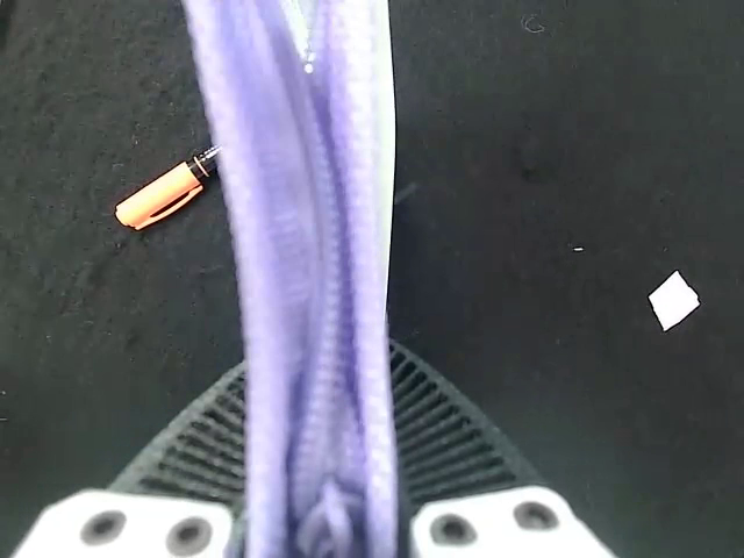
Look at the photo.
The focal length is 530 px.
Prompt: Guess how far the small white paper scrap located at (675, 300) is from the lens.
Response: Somewhere near 26.2 cm.

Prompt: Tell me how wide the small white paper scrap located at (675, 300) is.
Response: Probably around 2.3 cm.

